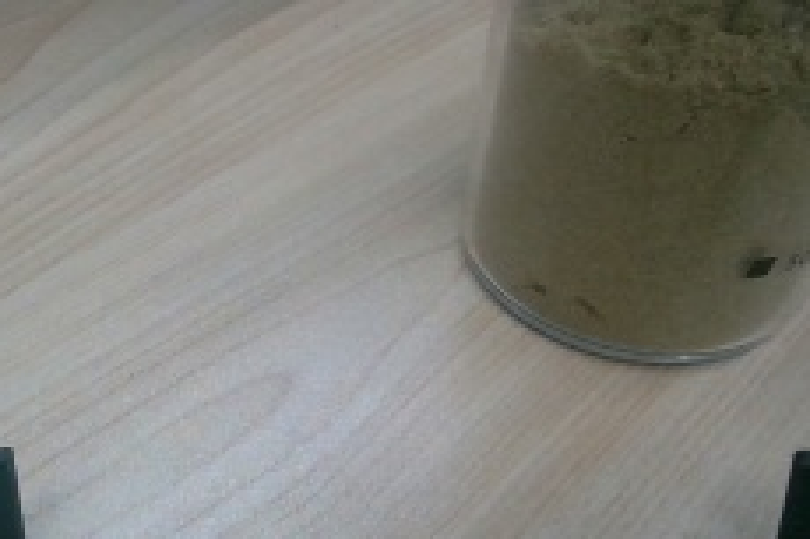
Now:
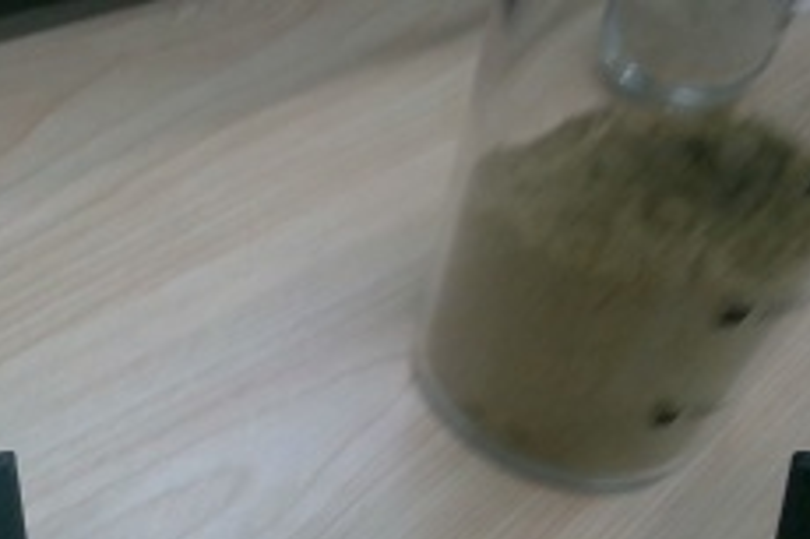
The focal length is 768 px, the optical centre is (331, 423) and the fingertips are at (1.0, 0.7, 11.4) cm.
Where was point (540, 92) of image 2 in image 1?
out of view
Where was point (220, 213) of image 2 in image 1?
[238, 118]
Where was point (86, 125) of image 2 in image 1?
[88, 45]
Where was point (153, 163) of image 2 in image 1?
[162, 76]
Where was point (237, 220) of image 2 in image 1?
[257, 123]
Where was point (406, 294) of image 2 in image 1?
[449, 180]
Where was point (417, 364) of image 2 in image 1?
[467, 251]
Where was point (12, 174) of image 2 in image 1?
[14, 101]
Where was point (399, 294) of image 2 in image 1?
[441, 181]
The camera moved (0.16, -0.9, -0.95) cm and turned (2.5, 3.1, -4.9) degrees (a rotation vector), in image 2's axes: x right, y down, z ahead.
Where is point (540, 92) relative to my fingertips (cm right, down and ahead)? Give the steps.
Same point in image 1: out of view, so can't triangulate
Depth by eye ≈ 8.1 cm
Right of the camera = (x - centre x) · depth / focal length = (540 - 331) · 8.1 / 768 = 2.2 cm
Down from the camera = (y - centre y) · depth / focal length = (92 - 423) · 8.1 / 768 = -3.5 cm
Offset = (right, down, depth) - fingertips = (2.2, -3.5, 8.1) - (1.0, 0.7, 11.4) = (1.2, -4.2, -3.3) cm
Between the fingers? no
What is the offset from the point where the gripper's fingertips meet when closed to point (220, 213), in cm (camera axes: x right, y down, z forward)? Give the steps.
Same point in image 1: (238, 118)
Lens distortion: small
With the camera's turn undone = (238, 118) rotated by (-2.5, -3.1, 4.9) degrees = (222, 146)
Shift in y = 146 - 213 = -67 px
Pixels from centre = 146 - 423 = -277 px
Depth = (focal length · move down - pixels from centre · move ahead) / shift = (768 · (-0.9) - (-277) · (-0.95)) / (-67) = (-691.2 - 263.15) / (-67) = -954.35 / (-67) = 14.2 cm
Right of the camera = (x - centre x) · depth / focal length = (220 - 331) · 14.2 / 768 = -2.1 cm
Down from the camera = (y - centre y) · depth / focal length = (213 - 423) · 14.2 / 768 = -3.9 cm
Offset = (right, down, depth) - fingertips = (-2.1, -3.9, 14.2) - (1.0, 0.7, 11.4) = (-3.1, -4.6, 2.8) cm
Between the fingers? no
